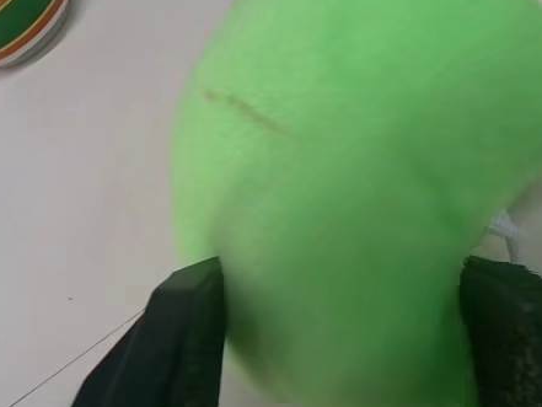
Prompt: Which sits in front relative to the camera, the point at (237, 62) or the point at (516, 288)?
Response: the point at (516, 288)

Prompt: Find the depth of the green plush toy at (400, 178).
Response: 81 millimeters

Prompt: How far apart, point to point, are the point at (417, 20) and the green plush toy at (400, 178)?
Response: 28 millimeters

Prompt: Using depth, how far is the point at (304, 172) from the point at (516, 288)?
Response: 39 millimeters

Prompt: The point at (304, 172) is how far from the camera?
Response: 84 millimeters

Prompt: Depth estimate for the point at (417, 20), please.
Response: 83 millimeters

